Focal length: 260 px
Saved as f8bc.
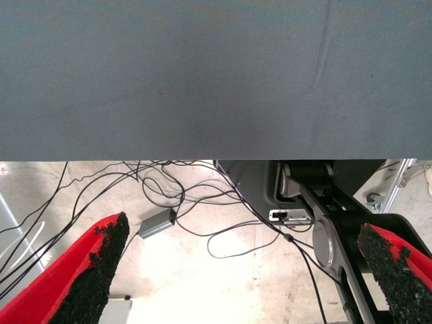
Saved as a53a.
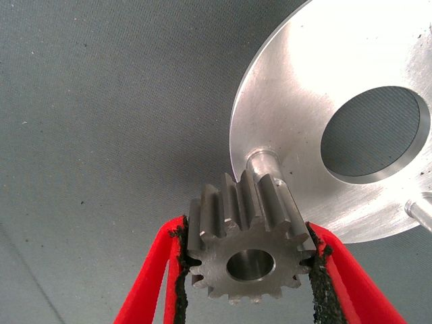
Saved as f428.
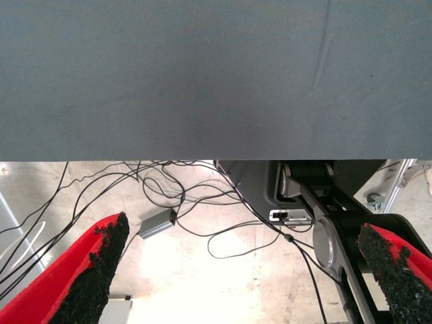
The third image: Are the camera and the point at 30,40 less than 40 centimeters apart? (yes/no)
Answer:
yes
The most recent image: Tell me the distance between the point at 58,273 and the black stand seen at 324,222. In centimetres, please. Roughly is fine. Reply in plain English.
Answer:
Straight-line distance, the point at 58,273 to the black stand seen at 324,222: 57 centimeters.
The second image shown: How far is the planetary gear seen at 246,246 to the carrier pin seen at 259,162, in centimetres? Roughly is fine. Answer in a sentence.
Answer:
Taking depth into account, the planetary gear seen at 246,246 and the carrier pin seen at 259,162 are 5 centimeters apart.
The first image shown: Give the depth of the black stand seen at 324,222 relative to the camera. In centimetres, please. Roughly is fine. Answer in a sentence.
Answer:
The depth at the black stand seen at 324,222 is 57 centimeters.
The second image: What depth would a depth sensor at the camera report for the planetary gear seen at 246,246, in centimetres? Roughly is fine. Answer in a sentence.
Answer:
The camera is separated from the planetary gear seen at 246,246 by 8 centimeters.
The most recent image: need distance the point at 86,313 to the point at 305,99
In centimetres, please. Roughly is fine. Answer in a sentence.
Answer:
From the point at 86,313 to the point at 305,99 it is 21 centimeters.
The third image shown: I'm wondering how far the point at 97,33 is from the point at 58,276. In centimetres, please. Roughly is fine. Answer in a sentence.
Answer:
The point at 97,33 lies at a distance from the point at 58,276 of about 19 centimeters.
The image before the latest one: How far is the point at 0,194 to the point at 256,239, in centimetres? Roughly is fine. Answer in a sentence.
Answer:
The point at 256,239 lies at a distance from the point at 0,194 of about 15 centimeters.
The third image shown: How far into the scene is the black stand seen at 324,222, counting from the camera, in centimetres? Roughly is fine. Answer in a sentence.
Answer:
The image puts the black stand seen at 324,222 at a depth of 57 centimeters.
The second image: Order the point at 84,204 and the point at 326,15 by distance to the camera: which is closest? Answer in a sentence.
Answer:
When the point at 84,204 and the point at 326,15 are compared by distance to the camera, the closer is the point at 326,15.
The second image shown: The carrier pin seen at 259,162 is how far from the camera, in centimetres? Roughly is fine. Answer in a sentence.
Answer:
Measured from the camera, the carrier pin seen at 259,162 is 12 centimeters away.
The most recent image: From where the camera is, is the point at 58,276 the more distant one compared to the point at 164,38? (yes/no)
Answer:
no
